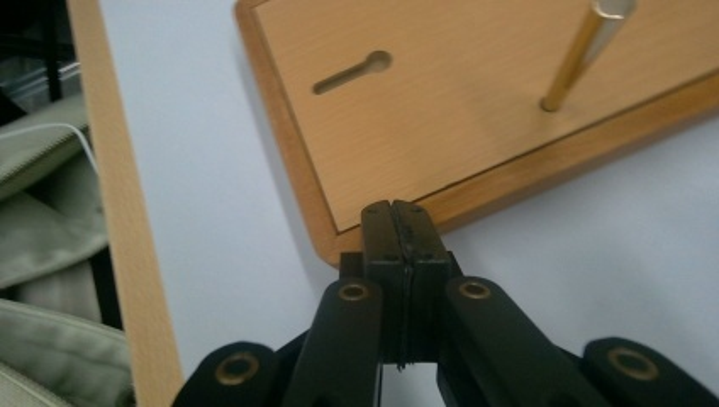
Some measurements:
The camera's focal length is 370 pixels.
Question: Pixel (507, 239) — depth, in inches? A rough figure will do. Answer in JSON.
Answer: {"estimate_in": 5}

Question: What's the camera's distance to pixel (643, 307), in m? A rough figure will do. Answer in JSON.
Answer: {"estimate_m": 0.11}

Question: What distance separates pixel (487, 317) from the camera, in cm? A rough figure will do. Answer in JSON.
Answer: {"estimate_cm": 6}

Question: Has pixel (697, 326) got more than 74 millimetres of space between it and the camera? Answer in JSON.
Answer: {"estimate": true}

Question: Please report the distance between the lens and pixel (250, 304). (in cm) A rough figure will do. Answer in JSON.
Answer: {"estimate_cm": 13}

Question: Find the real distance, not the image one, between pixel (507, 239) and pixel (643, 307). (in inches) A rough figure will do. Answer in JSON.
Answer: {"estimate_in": 2}

